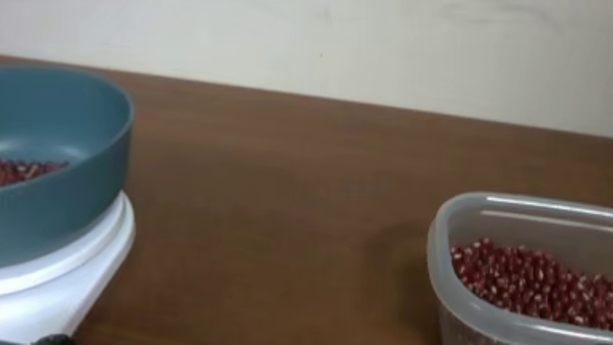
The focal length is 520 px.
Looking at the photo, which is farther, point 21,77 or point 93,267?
point 21,77

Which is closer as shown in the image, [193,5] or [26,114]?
[26,114]

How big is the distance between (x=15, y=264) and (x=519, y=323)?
272mm

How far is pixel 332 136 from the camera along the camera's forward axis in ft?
1.806

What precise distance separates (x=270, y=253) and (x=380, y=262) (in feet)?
0.269

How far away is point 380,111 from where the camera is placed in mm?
610

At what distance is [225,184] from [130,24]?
0.946ft

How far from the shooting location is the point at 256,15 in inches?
23.46

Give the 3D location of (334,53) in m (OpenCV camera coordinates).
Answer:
(0.033, -0.138, 0.602)

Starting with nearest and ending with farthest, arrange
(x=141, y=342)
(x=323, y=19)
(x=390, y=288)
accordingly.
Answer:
(x=141, y=342), (x=390, y=288), (x=323, y=19)

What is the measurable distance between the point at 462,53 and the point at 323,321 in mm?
372

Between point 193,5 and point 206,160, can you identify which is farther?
point 193,5

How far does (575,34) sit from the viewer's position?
0.541 metres

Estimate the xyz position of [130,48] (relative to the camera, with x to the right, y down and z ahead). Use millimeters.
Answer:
(-214, -151, 646)

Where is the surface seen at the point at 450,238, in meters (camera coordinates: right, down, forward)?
(0.091, 0.042, 0.321)

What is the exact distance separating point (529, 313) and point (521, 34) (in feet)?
1.196

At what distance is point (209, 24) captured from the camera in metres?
0.611

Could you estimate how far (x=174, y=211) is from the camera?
1.382 feet

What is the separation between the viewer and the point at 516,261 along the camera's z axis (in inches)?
12.75

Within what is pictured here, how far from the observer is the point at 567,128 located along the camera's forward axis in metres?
0.595

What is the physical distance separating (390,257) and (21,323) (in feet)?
0.788

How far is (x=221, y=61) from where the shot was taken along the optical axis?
632 mm

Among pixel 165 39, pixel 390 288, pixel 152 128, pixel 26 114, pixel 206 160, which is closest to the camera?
pixel 390 288
